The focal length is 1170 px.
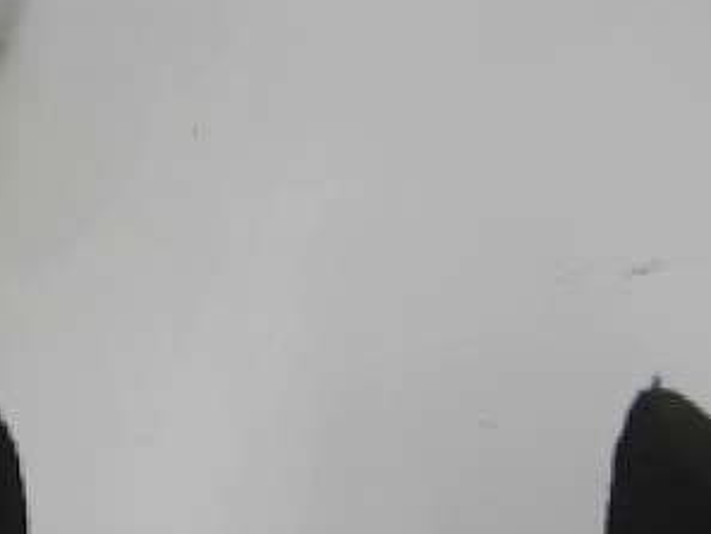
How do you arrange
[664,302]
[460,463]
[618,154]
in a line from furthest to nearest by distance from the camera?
[618,154], [664,302], [460,463]

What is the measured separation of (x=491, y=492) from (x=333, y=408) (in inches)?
2.28

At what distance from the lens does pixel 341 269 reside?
419mm

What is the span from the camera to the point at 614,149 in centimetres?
45.2

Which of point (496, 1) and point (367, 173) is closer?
point (367, 173)

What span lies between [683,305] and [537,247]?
0.054 m

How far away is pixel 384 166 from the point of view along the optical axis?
447 mm

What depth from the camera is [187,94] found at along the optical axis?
18.40 inches

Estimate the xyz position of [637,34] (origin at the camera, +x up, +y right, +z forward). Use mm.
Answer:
(96, 117, 488)

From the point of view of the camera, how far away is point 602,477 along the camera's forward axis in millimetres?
374

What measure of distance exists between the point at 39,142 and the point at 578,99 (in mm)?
212

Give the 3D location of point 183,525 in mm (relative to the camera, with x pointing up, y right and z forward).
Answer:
(-80, -53, 364)

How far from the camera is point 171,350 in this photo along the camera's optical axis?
15.73 inches

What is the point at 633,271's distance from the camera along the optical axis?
419mm

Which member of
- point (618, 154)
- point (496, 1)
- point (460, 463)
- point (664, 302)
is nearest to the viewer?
point (460, 463)

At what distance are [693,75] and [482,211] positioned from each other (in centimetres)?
11.3

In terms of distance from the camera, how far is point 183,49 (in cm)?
48.2

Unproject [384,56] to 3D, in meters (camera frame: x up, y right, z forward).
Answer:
(0.086, 0.012, 0.480)

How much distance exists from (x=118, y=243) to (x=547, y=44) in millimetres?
194

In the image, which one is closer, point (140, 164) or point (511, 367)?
point (511, 367)

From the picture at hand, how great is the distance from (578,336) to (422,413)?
2.43 inches

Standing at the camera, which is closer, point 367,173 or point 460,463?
point 460,463

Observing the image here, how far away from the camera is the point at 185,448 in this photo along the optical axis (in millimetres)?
379
